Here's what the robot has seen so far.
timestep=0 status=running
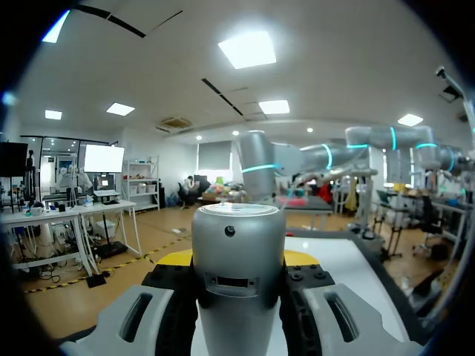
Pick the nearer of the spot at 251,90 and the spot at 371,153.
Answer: the spot at 251,90
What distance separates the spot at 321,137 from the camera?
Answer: 15.4 ft
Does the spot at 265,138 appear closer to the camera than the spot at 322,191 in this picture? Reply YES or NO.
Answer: YES
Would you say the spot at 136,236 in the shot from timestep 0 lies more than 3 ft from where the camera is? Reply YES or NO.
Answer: YES
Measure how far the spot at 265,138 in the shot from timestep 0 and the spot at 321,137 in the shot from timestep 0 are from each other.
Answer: 17.0 ft
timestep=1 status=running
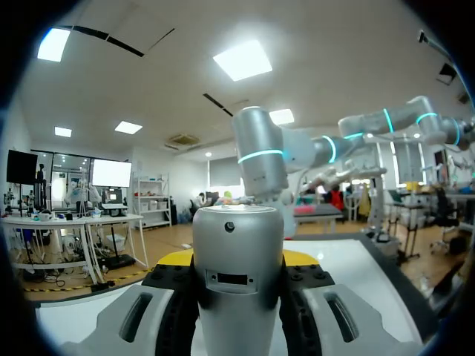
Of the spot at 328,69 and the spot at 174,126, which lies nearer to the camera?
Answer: the spot at 328,69
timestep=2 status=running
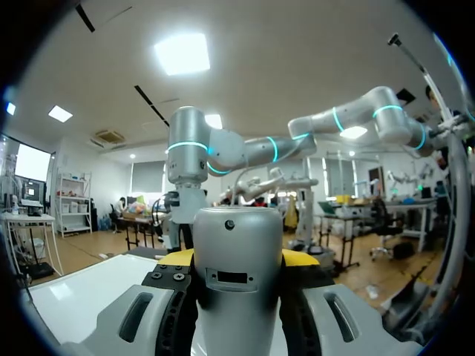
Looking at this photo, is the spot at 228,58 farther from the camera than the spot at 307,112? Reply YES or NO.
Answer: NO
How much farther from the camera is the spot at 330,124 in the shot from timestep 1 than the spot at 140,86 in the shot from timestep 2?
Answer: 5.5 ft
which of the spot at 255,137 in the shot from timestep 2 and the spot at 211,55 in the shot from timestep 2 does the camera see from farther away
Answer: the spot at 255,137 in the shot from timestep 2
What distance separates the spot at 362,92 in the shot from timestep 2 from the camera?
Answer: 5.7 ft
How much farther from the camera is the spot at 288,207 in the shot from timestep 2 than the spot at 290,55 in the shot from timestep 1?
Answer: 9.3 ft
